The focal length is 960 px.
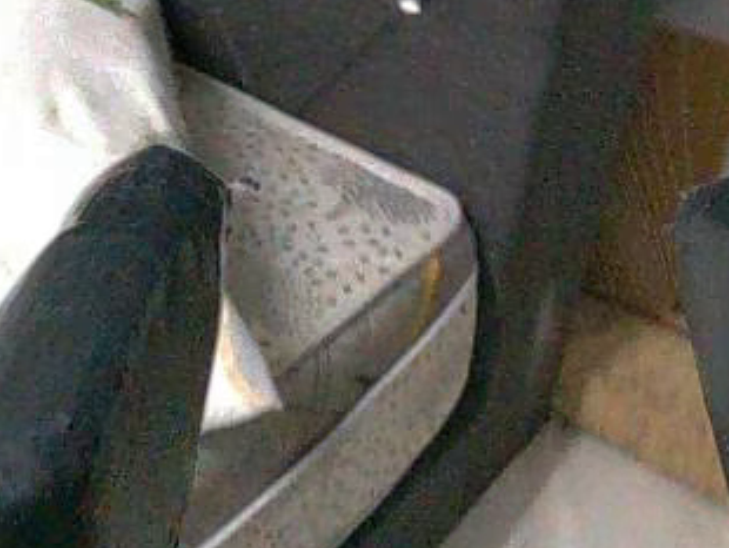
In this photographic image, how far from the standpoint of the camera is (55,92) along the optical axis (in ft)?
1.975

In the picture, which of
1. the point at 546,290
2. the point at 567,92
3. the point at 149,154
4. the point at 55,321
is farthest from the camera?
the point at 546,290

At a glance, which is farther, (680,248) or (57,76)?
(57,76)

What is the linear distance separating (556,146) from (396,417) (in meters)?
0.252

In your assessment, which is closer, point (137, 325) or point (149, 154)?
point (137, 325)

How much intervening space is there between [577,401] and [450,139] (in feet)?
1.468

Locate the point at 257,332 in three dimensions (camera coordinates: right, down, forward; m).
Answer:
(-0.072, 0.039, 0.654)

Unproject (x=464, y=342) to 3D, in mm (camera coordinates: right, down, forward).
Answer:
(83, 56, 807)

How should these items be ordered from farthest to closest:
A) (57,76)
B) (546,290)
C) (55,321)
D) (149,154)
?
(546,290), (57,76), (149,154), (55,321)

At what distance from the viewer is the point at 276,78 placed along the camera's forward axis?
0.872 m

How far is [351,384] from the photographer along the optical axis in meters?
0.689

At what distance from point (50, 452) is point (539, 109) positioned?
68.5 centimetres

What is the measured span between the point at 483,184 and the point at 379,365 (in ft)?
0.590

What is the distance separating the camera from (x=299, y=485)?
0.665m

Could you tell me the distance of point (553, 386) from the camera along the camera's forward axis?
1089 mm

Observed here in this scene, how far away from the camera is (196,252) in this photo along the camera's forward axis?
0.288 feet

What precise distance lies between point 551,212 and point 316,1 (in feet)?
0.904

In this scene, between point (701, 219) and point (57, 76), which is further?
point (57, 76)

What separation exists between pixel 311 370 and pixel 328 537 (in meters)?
0.168

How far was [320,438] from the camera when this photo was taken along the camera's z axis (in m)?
0.673

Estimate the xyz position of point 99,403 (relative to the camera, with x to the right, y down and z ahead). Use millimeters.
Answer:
(-18, 8, 65)

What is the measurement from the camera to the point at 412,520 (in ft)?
2.919

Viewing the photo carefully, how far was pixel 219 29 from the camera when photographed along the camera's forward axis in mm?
886
